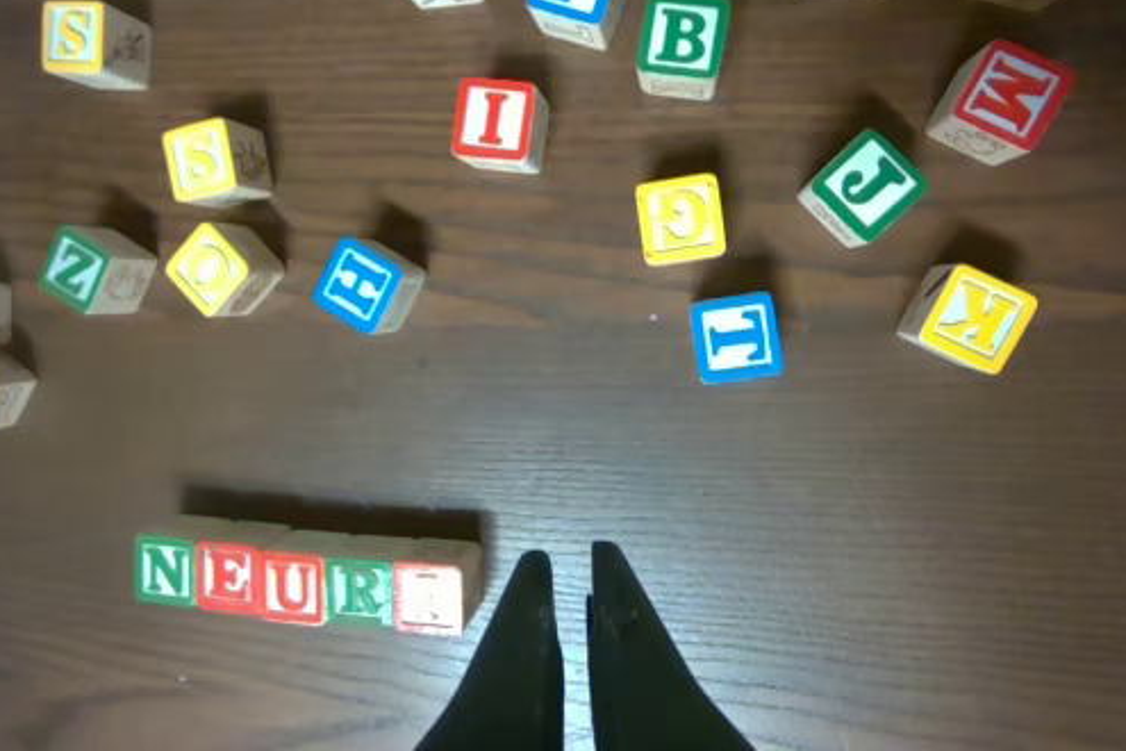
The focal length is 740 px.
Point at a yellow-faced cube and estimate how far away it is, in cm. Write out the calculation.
Position in the image: (681, 208)
Edges: (639, 226), (722, 214)
Size in pixels = √((722 - 639)² + (226 - 214)²) = 84 px
Physical size ≈ 3.1 cm
Depth = focal length × physical size / size in pixels = 740 × 3.1 / 84 = 27.3 cm
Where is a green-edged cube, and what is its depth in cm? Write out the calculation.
Position in the image: (867, 185)
Edges: (833, 161), (894, 222)
Size in pixels = √((894 - 833)² + (222 - 161)²) = 86 px
Physical size ≈ 3.0 cm
Depth = focal length × physical size / size in pixels = 740 × 3.0 / 86 = 25.8 cm
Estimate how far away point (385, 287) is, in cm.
29.7
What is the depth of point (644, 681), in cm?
6.2
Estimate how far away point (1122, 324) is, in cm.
27.5
